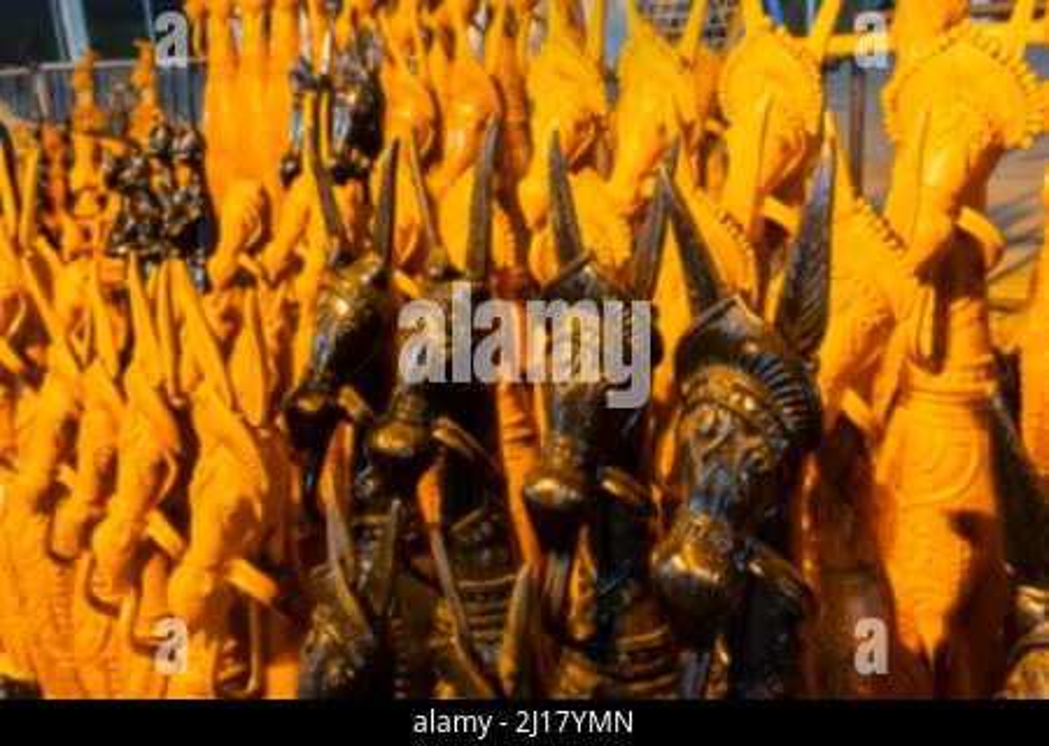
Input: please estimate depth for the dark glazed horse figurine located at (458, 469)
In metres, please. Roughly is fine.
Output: 0.91 m
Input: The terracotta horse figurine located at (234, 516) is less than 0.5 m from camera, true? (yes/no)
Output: No
